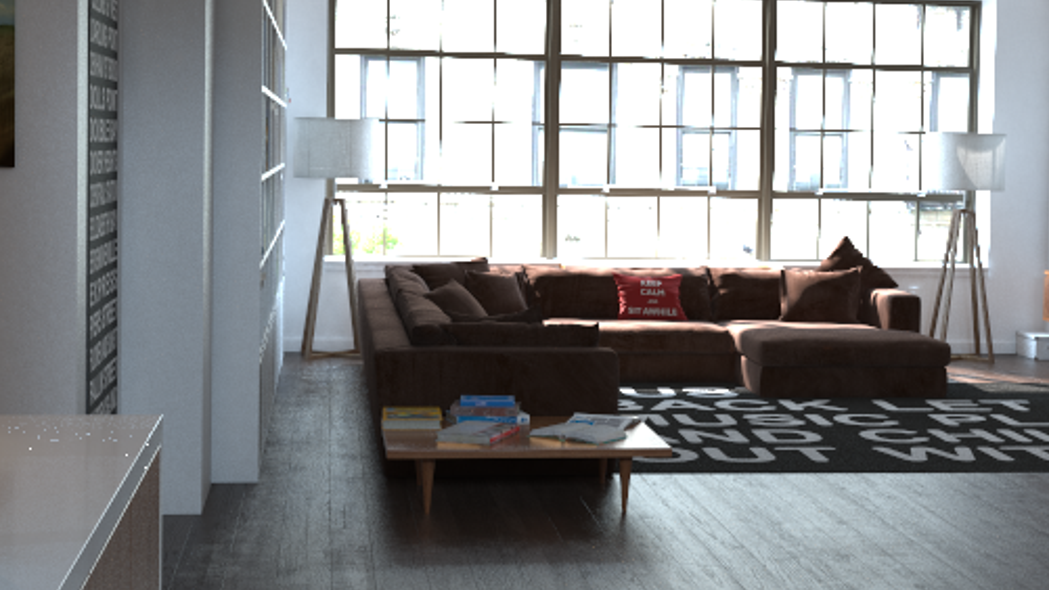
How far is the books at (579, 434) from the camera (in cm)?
746.2
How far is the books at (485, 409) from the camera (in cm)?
781.1
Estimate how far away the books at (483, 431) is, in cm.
740.2
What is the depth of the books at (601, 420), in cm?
782.6
